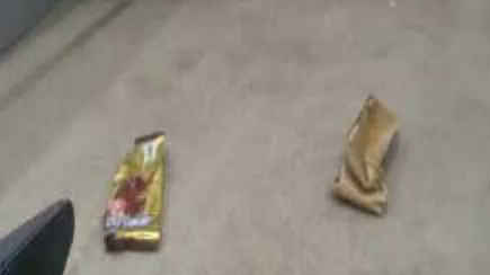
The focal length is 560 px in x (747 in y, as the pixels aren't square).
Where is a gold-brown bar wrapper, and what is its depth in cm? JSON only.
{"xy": [137, 191], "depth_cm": 76.4}
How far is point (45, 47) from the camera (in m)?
1.266
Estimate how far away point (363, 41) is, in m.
1.173
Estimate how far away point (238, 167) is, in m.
0.826
